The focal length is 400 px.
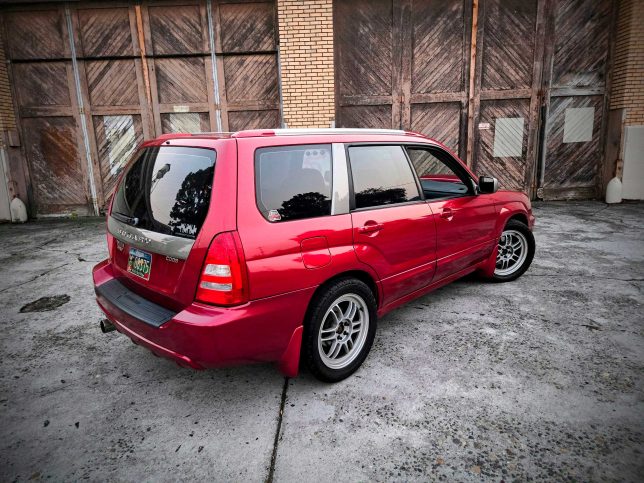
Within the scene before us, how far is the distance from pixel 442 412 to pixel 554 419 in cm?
65

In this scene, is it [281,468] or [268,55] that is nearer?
[281,468]

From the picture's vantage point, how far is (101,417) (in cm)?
253

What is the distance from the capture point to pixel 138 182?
109 inches

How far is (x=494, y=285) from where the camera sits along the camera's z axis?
4535 millimetres

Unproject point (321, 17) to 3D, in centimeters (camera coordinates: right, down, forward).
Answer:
(-1, -441, 796)

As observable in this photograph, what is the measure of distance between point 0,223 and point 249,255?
380 inches

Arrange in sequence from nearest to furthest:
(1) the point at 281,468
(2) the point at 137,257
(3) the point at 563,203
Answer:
1. (1) the point at 281,468
2. (2) the point at 137,257
3. (3) the point at 563,203

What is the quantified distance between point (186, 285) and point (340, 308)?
3.57 ft

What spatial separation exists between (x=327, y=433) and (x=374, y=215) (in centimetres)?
146

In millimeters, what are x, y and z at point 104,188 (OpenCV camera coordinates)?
(-5048, -1230, 9391)

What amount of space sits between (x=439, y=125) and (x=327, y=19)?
340 cm

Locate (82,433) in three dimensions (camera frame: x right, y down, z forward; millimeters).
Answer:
(-1421, 1139, 2400)

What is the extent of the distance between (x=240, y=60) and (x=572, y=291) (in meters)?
7.82

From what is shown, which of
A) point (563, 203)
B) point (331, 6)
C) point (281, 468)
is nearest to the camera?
point (281, 468)

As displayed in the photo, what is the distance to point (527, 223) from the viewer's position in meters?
4.55

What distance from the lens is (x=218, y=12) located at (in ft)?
28.5

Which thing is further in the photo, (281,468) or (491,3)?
(491,3)

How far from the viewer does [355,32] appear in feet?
29.2

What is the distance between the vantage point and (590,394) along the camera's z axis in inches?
103

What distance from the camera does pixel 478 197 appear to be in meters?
3.90

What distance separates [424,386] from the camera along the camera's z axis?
2752mm

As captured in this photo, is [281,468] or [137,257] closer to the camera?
[281,468]
